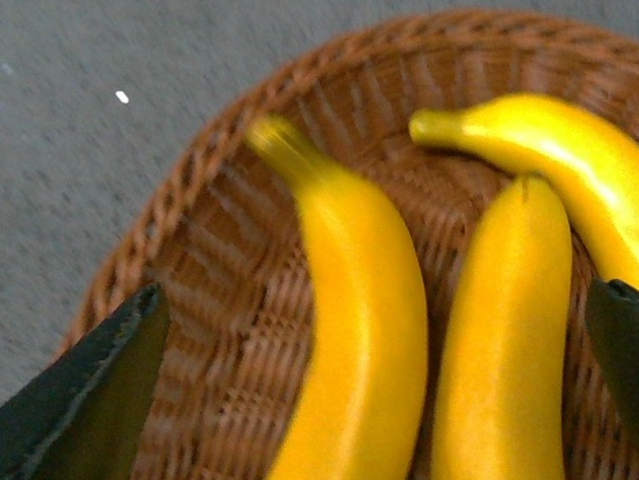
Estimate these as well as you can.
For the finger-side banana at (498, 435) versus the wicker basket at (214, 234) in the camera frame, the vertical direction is down.
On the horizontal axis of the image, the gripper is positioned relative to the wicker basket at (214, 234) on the right.
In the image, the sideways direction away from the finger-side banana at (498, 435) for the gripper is left.
